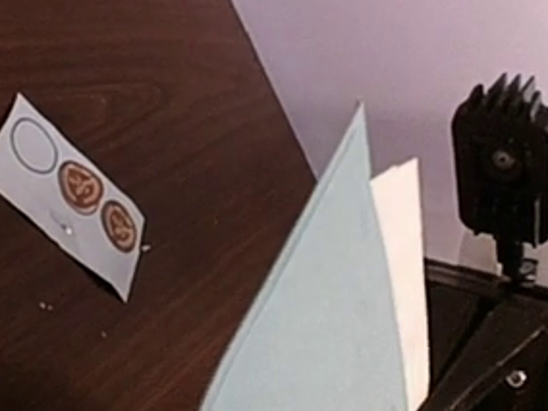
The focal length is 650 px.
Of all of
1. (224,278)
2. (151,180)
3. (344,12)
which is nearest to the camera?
(151,180)

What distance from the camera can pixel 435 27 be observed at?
0.710 metres

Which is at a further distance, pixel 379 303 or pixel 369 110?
pixel 369 110

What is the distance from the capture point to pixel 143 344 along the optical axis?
1.176 feet

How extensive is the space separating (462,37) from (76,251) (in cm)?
53.4

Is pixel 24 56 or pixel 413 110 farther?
pixel 413 110

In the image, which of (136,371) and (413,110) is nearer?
(136,371)

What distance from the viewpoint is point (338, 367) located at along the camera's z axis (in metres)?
0.116

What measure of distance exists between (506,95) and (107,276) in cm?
23.8

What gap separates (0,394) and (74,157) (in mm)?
151

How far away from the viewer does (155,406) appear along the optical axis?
345 mm

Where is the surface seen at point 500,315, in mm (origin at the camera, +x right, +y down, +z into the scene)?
(78, 38, 213)

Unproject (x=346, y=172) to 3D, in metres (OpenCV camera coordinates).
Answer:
(0.013, -0.006, 0.116)

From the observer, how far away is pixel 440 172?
0.749 meters

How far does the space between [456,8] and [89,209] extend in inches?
20.28

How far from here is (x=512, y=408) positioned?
0.211 metres

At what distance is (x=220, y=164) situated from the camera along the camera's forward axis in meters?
0.533

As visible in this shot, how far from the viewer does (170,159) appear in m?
0.460

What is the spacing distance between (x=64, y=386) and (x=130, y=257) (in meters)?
0.101

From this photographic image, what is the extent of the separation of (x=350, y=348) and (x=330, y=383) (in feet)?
0.036

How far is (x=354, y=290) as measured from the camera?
12.3 cm

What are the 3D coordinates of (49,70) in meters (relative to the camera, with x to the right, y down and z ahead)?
(-0.135, -0.080, 0.368)

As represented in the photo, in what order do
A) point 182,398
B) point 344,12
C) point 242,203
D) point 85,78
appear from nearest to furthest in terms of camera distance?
point 182,398
point 85,78
point 242,203
point 344,12
